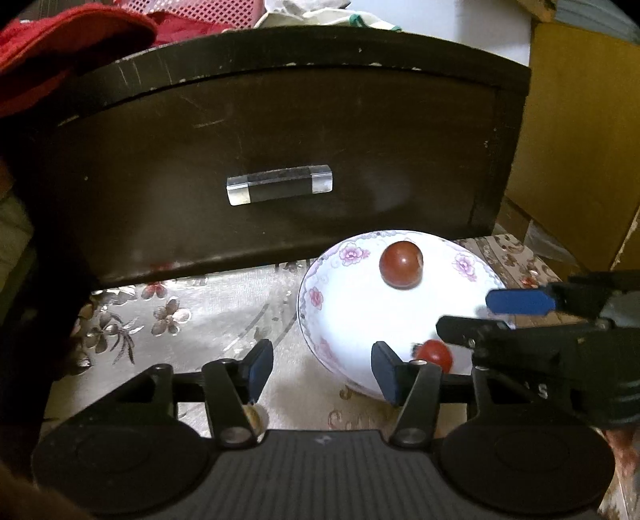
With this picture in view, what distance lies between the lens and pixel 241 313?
260 mm

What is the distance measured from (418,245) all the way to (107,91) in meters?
0.32

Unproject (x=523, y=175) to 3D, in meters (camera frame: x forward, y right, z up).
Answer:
(0.693, 0.596, 0.302)

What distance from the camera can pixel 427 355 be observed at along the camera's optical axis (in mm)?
190

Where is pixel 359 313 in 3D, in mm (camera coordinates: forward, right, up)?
(250, 31, -30)

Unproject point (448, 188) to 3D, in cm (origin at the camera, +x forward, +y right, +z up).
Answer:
(29.1, 13.6, 9.6)

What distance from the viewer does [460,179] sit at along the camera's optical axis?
0.935ft

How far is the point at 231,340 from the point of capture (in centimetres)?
24.0

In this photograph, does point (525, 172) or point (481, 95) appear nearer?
point (481, 95)

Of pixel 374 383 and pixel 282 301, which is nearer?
pixel 374 383

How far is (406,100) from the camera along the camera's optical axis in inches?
8.60

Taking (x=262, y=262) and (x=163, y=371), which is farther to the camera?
(x=262, y=262)

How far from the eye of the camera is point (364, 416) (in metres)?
0.19

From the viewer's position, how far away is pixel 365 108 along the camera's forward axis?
219 millimetres

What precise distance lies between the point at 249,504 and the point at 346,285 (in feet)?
0.77

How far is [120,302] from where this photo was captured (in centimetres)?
26.0

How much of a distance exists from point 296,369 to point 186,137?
0.670 ft

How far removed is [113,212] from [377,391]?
0.27 m

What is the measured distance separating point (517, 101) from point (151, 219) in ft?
1.28

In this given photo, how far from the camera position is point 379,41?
0.578ft

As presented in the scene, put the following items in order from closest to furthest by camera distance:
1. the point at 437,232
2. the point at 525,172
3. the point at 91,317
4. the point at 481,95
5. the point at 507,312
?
the point at 507,312 < the point at 481,95 < the point at 91,317 < the point at 437,232 < the point at 525,172

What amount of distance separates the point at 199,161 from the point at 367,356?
20.7 centimetres

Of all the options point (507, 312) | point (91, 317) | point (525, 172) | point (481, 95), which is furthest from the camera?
point (525, 172)
